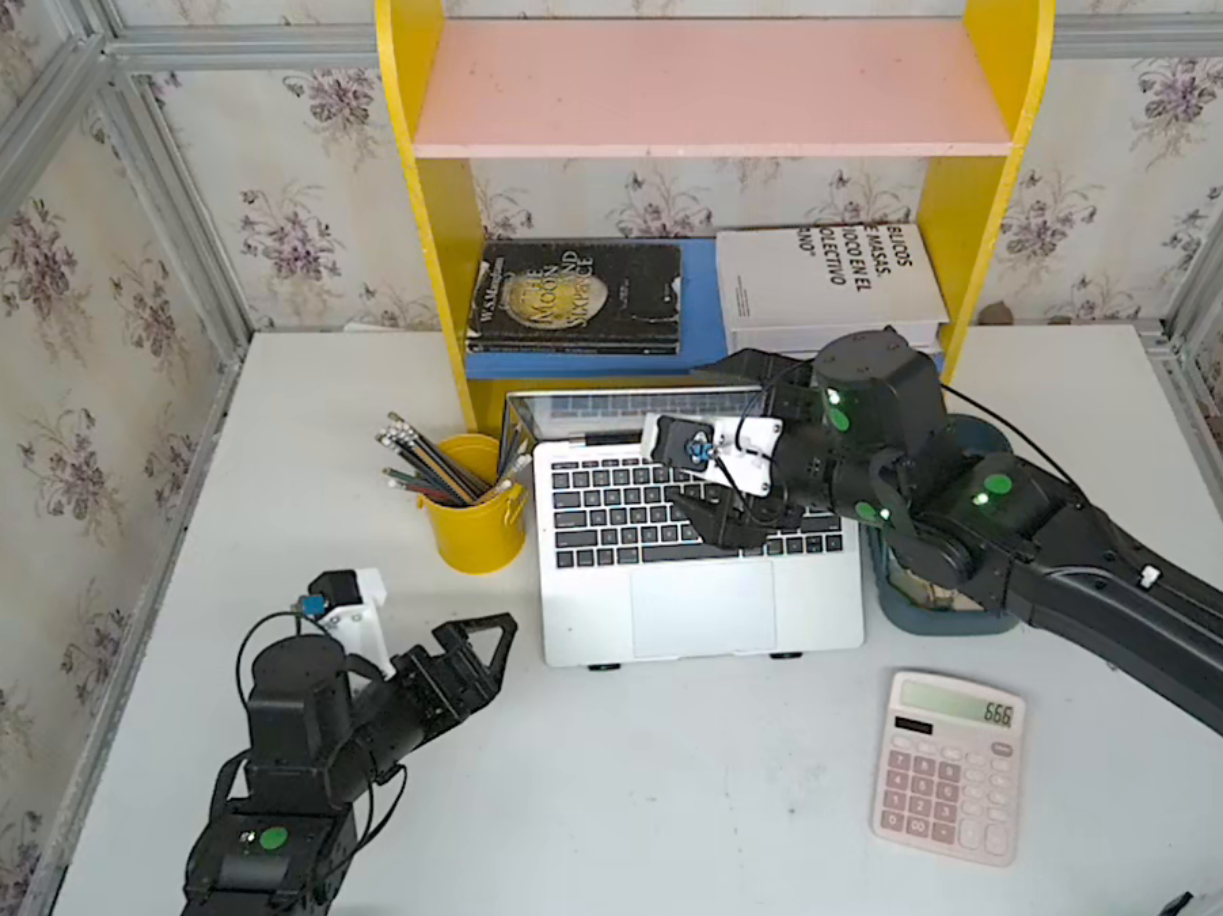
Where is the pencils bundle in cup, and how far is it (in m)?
(421, 468), 0.938 m
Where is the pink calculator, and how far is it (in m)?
(946, 775), 0.859 m
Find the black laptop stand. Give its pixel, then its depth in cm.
(601, 666), 93.0 cm
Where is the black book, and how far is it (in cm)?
(623, 299), 103.6 cm
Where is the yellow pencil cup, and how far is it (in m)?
(486, 535), 0.964 m
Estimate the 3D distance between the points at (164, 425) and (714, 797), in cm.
72.5
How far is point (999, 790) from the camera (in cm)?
85.2
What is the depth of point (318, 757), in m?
0.62
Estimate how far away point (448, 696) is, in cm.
71.1
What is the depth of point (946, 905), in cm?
82.7
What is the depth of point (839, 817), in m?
0.85
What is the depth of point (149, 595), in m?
1.04
